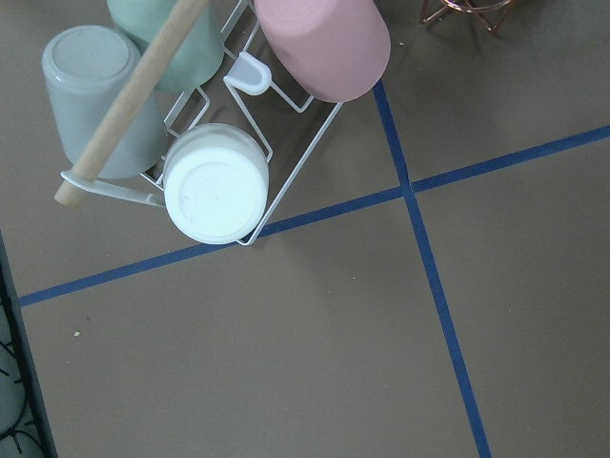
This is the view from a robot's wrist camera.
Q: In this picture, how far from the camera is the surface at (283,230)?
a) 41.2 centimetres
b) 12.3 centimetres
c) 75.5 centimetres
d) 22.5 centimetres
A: a) 41.2 centimetres
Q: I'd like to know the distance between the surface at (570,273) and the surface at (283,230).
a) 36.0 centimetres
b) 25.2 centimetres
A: b) 25.2 centimetres
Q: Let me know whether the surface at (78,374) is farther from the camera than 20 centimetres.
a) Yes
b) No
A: a) Yes
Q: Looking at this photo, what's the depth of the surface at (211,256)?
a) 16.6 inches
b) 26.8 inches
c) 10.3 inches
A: a) 16.6 inches
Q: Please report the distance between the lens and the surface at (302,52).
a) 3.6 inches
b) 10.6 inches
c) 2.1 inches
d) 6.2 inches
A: b) 10.6 inches
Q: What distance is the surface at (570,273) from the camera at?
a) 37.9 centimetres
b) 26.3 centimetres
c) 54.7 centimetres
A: a) 37.9 centimetres
